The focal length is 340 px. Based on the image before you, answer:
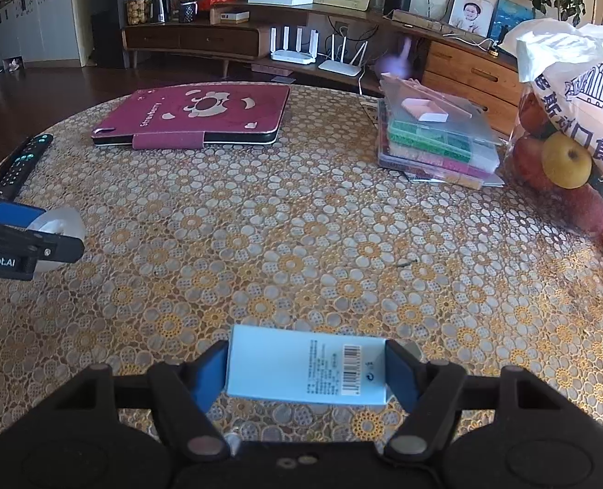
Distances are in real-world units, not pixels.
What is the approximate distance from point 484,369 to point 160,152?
0.39 meters

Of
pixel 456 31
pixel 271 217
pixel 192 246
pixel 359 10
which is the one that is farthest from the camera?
pixel 359 10

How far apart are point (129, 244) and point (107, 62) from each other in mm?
2723

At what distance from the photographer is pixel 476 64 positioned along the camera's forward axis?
3.762 ft

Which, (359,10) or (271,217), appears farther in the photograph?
(359,10)

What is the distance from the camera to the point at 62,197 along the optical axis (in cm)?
31.2

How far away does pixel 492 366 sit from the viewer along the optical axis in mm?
210

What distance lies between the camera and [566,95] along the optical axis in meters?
0.25

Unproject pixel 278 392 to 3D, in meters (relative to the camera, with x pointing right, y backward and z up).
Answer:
(-0.009, -0.116, -0.053)

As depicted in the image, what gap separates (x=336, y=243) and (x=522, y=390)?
0.22 meters

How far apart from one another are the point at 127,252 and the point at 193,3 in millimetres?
2047

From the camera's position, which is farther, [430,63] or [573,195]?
[430,63]

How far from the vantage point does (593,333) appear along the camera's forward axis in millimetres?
231

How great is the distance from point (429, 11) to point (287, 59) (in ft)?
2.57

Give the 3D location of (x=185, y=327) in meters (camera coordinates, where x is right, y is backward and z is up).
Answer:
(-0.079, -0.221, -0.056)

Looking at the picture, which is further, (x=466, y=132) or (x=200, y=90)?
(x=200, y=90)

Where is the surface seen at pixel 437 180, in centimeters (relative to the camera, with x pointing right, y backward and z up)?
(15.3, -36.4, 7.4)

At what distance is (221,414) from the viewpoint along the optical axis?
181 mm

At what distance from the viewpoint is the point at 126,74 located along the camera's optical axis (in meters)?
2.01

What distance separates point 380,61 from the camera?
1.43 m

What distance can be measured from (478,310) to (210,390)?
22.3 centimetres

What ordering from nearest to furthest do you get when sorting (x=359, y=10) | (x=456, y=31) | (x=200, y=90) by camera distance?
(x=200, y=90)
(x=456, y=31)
(x=359, y=10)

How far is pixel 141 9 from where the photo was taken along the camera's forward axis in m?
1.72
